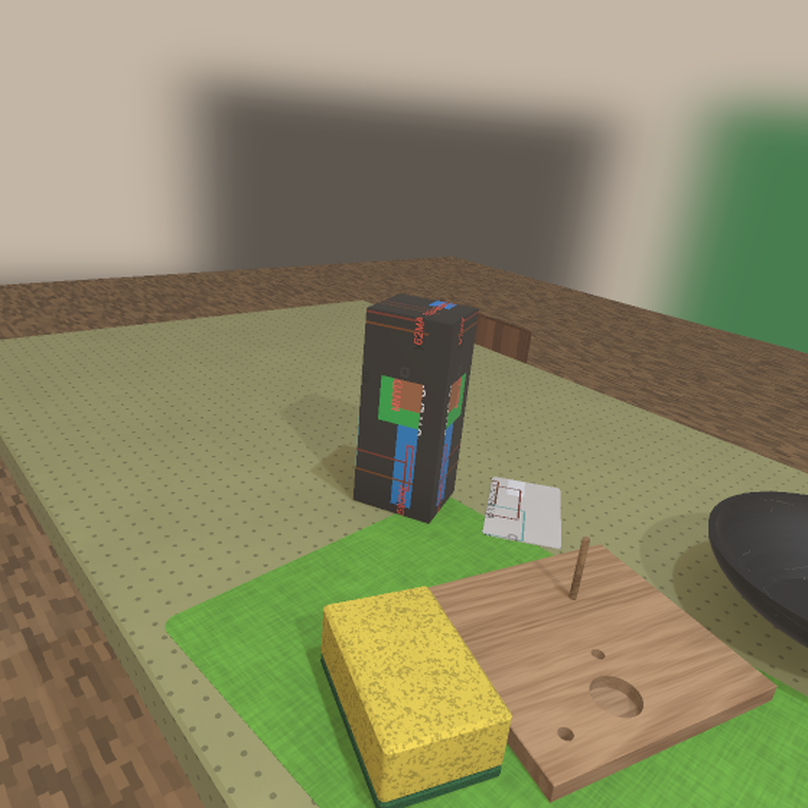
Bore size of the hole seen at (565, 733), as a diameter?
0.3 inches

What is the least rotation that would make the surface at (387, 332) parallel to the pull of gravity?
0 deg

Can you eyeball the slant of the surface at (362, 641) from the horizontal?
0 deg

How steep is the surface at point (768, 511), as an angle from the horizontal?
57 deg

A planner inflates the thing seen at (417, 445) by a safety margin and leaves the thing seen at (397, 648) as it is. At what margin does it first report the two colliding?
4.4 inches

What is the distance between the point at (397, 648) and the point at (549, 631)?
3.9 inches

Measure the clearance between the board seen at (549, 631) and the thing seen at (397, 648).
0.2 inches

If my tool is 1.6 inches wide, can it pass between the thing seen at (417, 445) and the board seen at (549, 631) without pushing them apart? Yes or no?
Yes

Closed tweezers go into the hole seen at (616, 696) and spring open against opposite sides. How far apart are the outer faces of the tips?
1.0 inches

